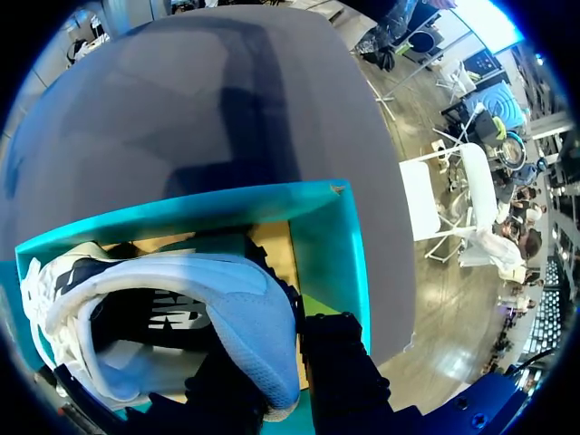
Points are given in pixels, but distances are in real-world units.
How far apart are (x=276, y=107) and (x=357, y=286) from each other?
271mm

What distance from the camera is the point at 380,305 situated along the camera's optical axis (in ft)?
0.914

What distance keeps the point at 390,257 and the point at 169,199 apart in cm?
31.8

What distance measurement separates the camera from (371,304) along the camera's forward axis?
0.273 m

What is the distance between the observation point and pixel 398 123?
1.394 metres

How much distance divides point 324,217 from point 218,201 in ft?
0.262

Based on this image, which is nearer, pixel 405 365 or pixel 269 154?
pixel 269 154

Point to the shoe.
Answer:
(182, 309)

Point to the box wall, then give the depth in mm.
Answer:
[331,246], 141 mm

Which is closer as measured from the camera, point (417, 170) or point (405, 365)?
point (417, 170)

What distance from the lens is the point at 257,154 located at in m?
0.246

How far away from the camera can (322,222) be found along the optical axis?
15.1 cm

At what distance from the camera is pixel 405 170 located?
0.793 metres

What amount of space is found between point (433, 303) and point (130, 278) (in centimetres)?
216.2

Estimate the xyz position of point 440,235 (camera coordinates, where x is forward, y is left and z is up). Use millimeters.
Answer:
(774, -803, -69)

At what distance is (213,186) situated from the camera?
0.228 meters

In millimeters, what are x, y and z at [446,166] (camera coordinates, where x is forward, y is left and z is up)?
(1426, -1643, 580)

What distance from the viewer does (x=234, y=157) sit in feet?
0.780

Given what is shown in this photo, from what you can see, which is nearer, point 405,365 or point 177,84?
point 177,84
